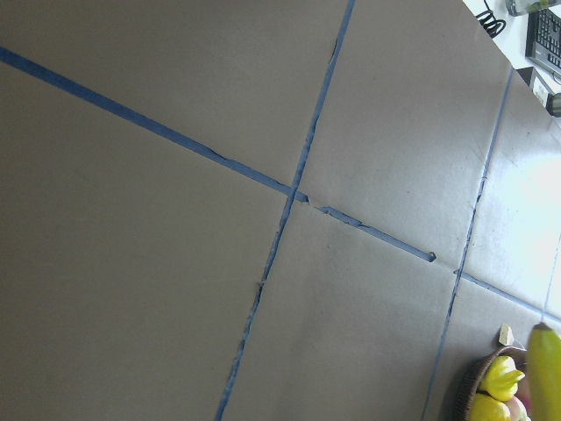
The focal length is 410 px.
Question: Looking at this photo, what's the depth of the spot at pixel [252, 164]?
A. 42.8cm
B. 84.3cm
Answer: A

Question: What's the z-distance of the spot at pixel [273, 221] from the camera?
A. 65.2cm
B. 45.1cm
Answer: B

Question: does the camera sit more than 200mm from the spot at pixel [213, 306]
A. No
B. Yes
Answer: B

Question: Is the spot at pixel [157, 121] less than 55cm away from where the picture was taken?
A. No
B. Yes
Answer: B

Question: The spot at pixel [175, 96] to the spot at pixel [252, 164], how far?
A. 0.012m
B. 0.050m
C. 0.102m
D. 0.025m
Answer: C

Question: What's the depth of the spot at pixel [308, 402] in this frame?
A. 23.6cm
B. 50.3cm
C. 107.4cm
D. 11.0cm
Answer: B

